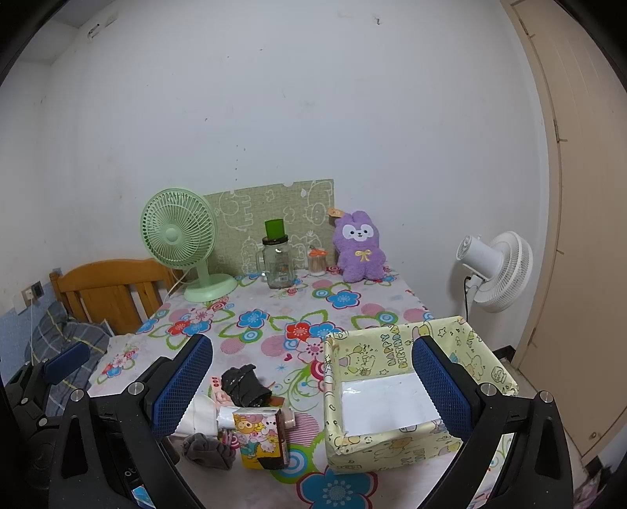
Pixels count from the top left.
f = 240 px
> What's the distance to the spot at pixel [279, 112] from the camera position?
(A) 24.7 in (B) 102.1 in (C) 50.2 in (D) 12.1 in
(A)
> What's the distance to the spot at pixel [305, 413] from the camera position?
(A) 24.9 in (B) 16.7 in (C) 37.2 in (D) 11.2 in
(D)
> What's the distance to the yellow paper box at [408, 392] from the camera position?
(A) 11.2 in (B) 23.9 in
(A)
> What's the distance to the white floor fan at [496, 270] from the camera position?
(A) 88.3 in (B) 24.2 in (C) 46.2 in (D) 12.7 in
(B)
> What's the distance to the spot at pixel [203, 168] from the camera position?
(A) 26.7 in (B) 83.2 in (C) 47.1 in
(A)
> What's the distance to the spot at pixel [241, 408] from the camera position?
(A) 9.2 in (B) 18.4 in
(A)
